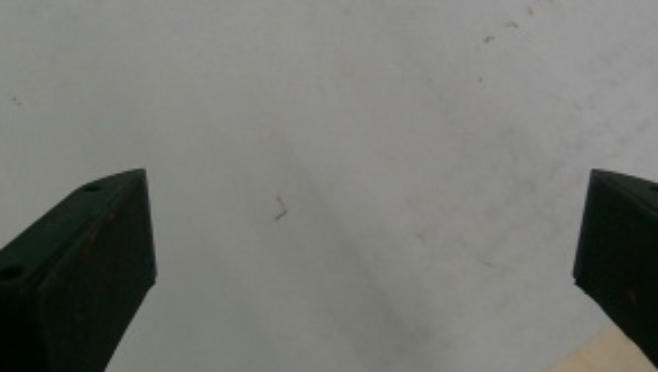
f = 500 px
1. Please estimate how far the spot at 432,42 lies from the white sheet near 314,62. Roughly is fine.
2 inches
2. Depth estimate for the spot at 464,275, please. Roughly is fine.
8 inches
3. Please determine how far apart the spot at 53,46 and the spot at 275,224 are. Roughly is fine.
4 inches
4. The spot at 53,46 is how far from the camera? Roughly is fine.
8 inches
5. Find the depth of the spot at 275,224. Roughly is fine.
7 inches
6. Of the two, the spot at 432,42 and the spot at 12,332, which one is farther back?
the spot at 432,42
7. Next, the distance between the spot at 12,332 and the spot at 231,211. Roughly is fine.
5 inches
